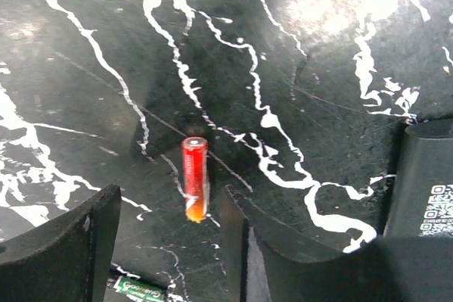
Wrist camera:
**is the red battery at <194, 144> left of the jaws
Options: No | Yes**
No

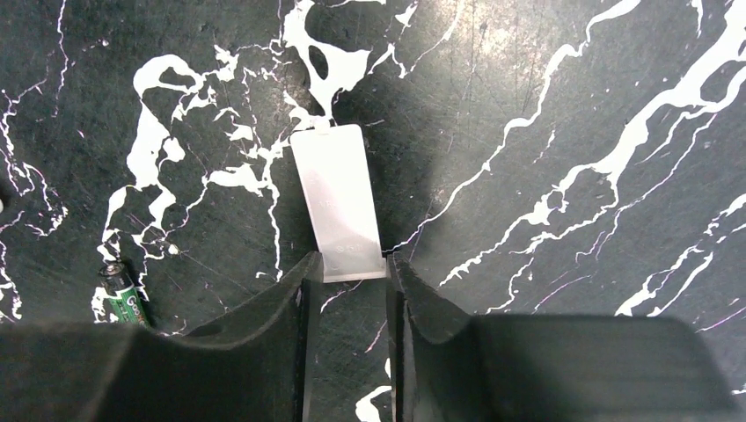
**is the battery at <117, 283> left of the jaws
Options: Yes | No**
Yes

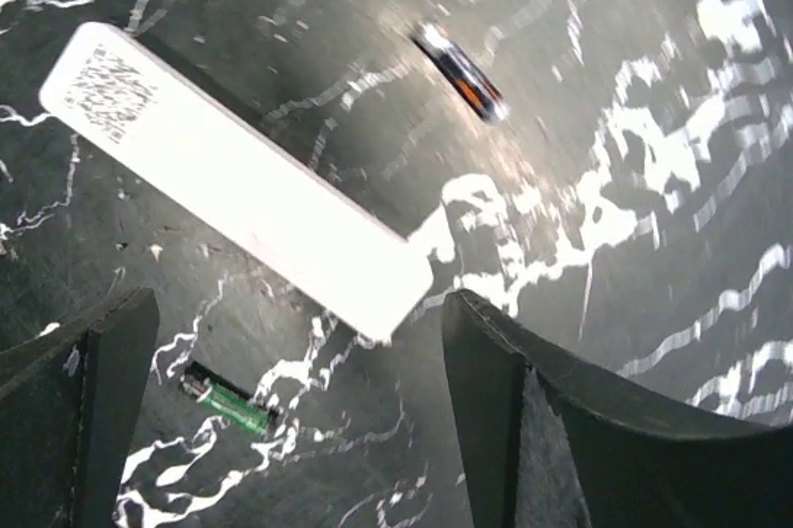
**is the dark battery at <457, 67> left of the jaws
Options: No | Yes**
No

